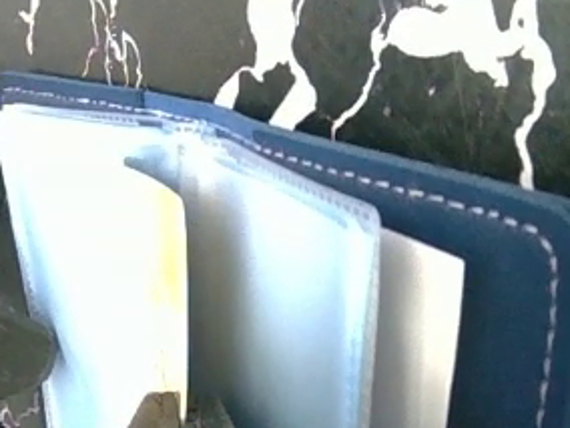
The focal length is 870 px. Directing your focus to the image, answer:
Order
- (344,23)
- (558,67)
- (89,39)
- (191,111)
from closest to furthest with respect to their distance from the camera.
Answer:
(558,67) < (344,23) < (191,111) < (89,39)

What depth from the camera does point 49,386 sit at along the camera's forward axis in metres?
0.202

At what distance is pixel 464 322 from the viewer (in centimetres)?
11.6

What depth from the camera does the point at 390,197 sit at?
120mm

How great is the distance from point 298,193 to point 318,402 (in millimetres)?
30

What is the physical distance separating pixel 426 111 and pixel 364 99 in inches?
0.43

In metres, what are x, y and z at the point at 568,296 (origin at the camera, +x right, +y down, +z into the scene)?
(0.032, 0.010, 0.104)

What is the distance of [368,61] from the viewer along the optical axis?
0.125m

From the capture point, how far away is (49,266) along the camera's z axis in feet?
0.620

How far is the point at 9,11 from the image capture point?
0.202m

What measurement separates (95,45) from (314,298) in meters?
0.083

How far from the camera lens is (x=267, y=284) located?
131 mm

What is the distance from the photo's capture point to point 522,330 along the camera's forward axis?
0.110 meters

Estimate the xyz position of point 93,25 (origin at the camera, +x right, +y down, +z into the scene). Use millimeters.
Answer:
(-39, -38, 176)

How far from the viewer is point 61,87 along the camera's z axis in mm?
189

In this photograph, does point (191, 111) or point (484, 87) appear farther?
point (191, 111)

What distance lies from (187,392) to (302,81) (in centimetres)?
5.1

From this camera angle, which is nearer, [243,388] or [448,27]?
[448,27]

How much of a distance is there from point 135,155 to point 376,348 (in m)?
0.058

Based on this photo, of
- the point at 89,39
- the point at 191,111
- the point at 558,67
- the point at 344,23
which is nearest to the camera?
the point at 558,67

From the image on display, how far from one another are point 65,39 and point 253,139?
68 millimetres

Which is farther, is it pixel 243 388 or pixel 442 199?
pixel 243 388

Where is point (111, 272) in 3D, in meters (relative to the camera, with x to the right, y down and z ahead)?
(-0.034, 0.012, 0.169)
